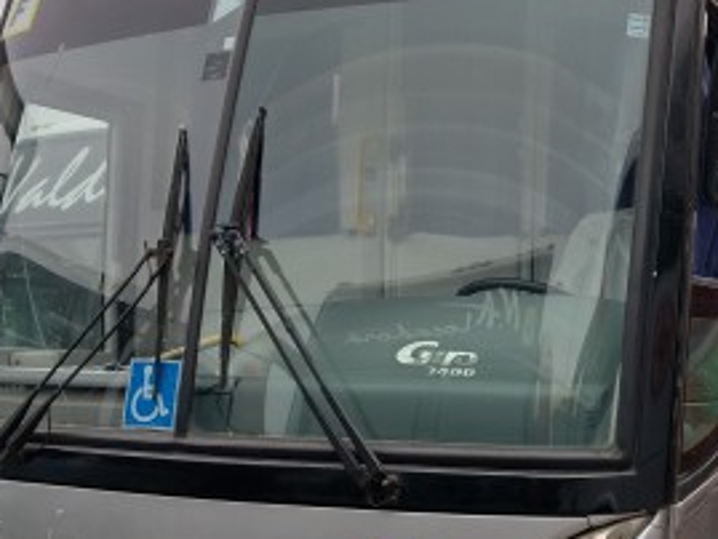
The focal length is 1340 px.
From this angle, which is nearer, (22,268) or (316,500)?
(316,500)

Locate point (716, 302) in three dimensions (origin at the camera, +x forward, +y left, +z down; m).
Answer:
(3.51, -0.96, 0.09)

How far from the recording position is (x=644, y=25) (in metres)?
3.32

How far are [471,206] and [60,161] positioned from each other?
4.57ft

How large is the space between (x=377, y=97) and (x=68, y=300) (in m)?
1.06

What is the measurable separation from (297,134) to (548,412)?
40.8 inches

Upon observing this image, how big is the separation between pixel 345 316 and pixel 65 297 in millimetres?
921

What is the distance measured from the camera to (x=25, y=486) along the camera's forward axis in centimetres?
372

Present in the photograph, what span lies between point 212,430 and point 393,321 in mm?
546

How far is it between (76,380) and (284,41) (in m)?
1.08

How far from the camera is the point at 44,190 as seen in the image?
4109 millimetres

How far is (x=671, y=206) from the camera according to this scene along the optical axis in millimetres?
3185

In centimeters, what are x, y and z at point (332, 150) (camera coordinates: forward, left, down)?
(357, 7, -31)

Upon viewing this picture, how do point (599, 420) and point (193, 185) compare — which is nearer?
point (599, 420)

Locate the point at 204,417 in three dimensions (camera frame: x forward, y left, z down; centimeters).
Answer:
(346, 40, 38)

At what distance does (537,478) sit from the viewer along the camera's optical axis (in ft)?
9.92

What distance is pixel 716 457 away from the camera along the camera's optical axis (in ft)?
11.4

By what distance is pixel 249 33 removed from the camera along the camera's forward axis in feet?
12.2

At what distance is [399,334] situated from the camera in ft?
10.9

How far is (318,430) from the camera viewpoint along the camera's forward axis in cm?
329

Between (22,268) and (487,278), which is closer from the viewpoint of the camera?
(487,278)
